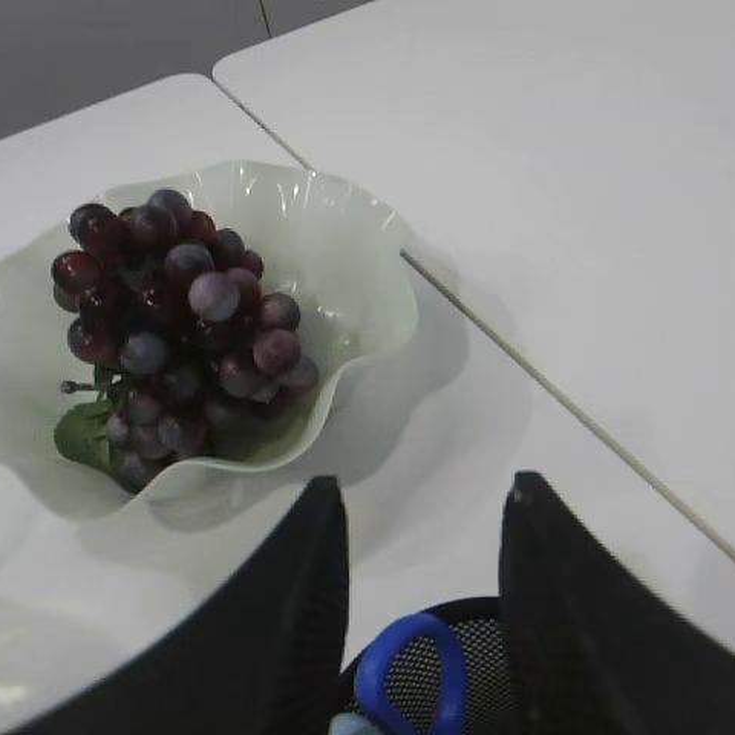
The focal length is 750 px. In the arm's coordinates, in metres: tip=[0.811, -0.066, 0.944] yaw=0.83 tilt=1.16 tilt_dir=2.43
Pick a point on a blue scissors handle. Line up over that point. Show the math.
Blue scissors handle: at (409, 625)
Spot straight below the gripper: (437, 655)
Gap right in the picture ≈ -0.006 m
Gap up in the picture ≈ 0.004 m
Picture right, in the arm's axes = (cos(yaw), sin(yaw)) = (cos(0.83), sin(0.83)) = (0.675, 0.738)
Picture up, in the arm's axes = (-sin(yaw), cos(yaw)) = (-0.738, 0.675)
Move = gap right * picture right + gap up * picture up = -0.006 * (0.675, 0.738) + 0.004 * (-0.738, 0.675) = (-0.007, -0.002) m
Target = tip + move = (0.811, -0.066) + (-0.007, -0.002) = (0.804, -0.068) m
Distance to move = sqrt((-0.007)^2 + (-0.002)^2) = 0.007 m
Lined up before the move (within 0.02 m)? 0.007 < 0.02, so yes
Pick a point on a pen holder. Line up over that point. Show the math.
Pen holder: at (473, 605)
Spot straight below the gripper: (437, 655)
Gap right in the picture ≈ 0.008 m
Gap up in the picture ≈ 0.010 m
Picture right, in the arm's axes = (cos(yaw), sin(yaw)) = (cos(0.83), sin(0.83)) = (0.675, 0.738)
Picture up, in the arm's axes = (-sin(yaw), cos(yaw)) = (-0.738, 0.675)
Move = gap right * picture right + gap up * picture up = 0.008 * (0.675, 0.738) + 0.010 * (-0.738, 0.675) = (-0.002, 0.013) m
Target = tip + move = (0.811, -0.066) + (-0.002, 0.013) = (0.809, -0.053) m
Distance to move = sqrt((-0.002)^2 + 0.013^2) = 0.013 m
Lined up before the move (within 0.02 m)? 0.013 < 0.02, so yes
